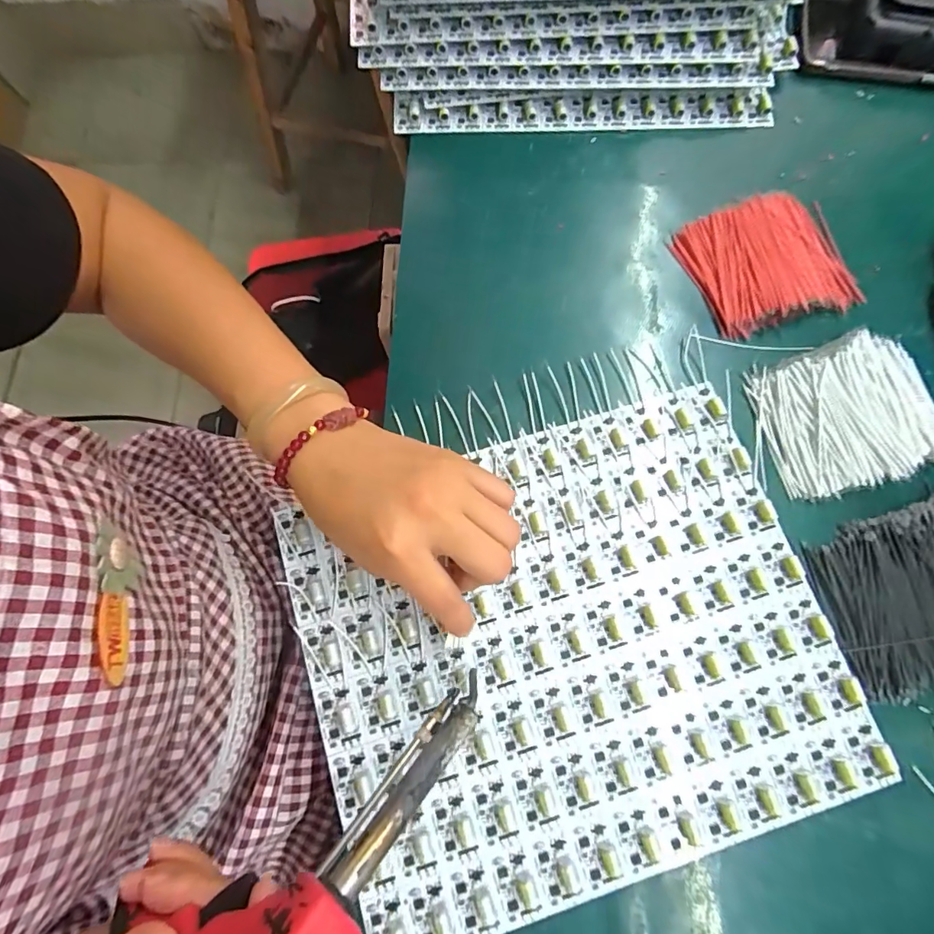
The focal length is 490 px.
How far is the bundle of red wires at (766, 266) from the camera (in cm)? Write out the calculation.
Edge pixels: (701, 296), (829, 233)
True span ≈ 9.7 cm
Apparent span = √((829 − 701)² + (296 − 233)²) = 143 px
Depth = focal length × true span ÷ apparent span = 490 × 9.7 ÷ 143 = 33.2 cm
